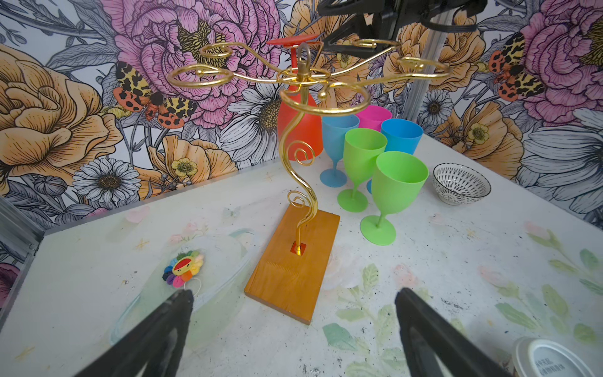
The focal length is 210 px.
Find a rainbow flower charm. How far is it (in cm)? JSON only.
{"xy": [179, 272], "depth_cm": 38.7}
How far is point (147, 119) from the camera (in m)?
0.481
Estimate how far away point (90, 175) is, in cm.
49.3
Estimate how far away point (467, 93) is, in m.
0.675
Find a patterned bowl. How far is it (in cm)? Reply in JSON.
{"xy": [459, 176], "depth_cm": 53.3}
